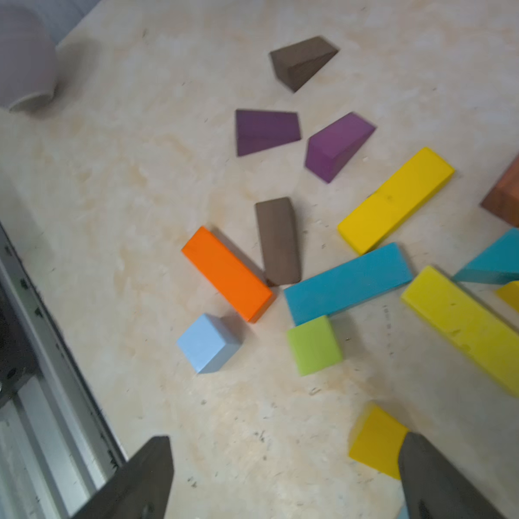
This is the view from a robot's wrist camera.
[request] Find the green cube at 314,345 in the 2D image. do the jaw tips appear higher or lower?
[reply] lower
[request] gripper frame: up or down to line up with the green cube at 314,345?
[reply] down
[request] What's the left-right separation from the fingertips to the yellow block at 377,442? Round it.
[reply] 5 cm right
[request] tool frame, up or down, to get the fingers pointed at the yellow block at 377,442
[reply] down
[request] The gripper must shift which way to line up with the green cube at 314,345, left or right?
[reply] right
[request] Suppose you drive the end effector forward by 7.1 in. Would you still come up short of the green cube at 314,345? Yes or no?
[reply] no
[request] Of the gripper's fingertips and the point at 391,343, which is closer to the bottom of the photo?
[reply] the gripper's fingertips
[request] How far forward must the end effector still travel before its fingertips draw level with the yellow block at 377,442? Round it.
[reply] 5 cm
